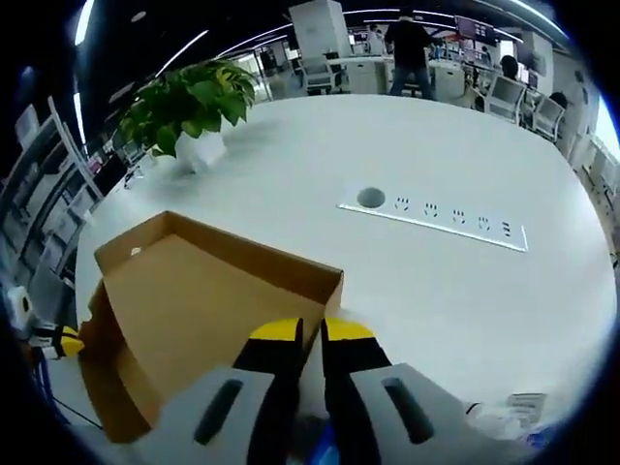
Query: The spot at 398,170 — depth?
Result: 30.6 cm
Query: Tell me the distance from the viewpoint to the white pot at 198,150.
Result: 44.0 cm
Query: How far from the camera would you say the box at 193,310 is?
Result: 16.8 cm
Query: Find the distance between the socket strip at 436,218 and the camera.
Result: 23.1 cm
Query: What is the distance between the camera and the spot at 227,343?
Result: 14.3 cm
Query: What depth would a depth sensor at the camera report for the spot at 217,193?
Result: 38.1 cm
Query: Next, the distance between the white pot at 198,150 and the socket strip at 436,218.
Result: 53.4 cm
